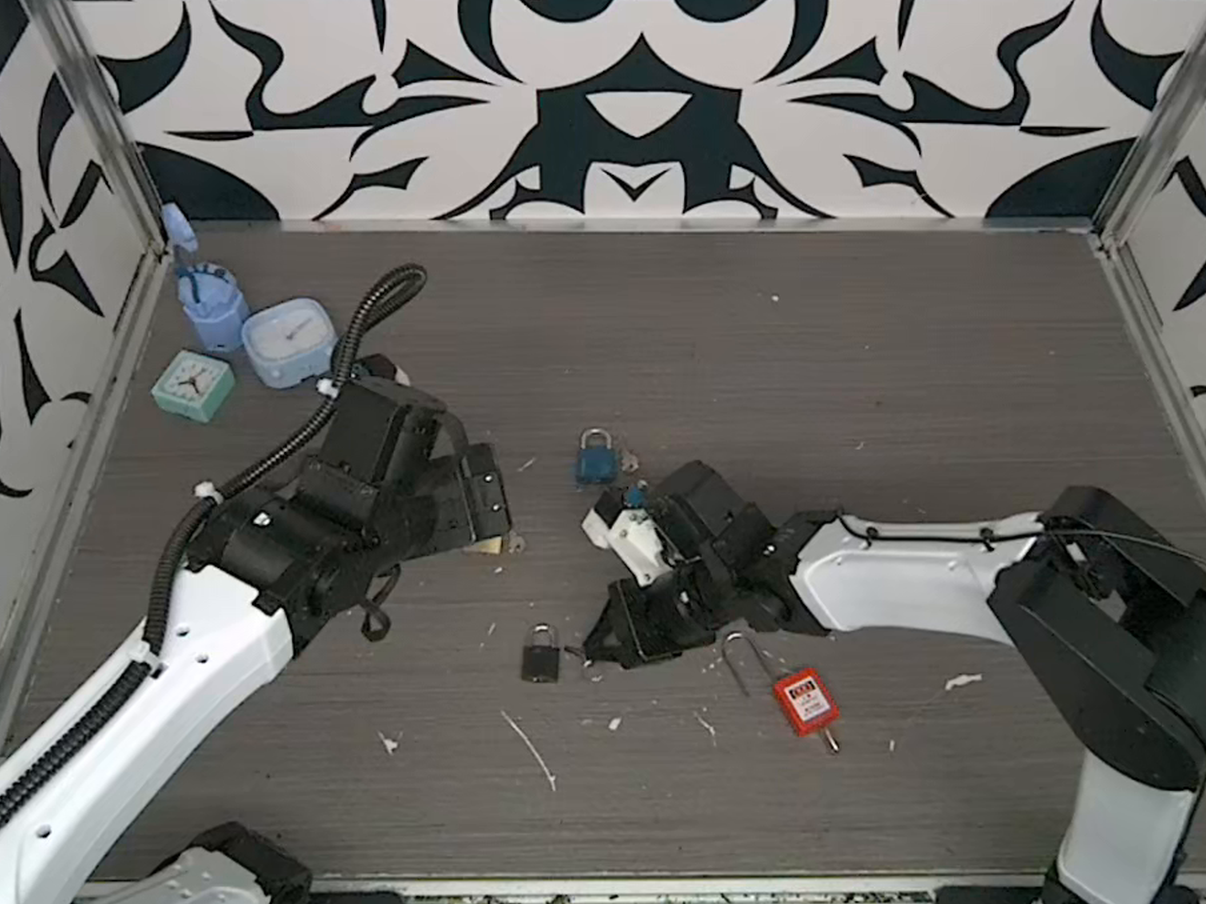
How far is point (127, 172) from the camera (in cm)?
118.6
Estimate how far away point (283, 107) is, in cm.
114.9
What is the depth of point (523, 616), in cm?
92.1
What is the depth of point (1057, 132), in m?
1.206
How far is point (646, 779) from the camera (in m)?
0.842
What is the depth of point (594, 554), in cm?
87.4
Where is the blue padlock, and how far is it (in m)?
(595, 466), 1.017 m
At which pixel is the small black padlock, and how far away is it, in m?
(542, 659), 0.888 m
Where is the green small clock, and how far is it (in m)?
(192, 384), 1.057 m
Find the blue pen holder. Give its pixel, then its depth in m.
(215, 303), 1.061 m
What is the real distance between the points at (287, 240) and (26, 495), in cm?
43.1
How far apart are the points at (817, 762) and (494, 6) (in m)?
0.793
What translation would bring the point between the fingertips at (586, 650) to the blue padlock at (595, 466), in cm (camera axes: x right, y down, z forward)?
0.9, -14.5, 12.9
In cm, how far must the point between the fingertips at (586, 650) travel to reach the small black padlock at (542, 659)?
4.0
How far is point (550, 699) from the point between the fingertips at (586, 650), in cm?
5.2
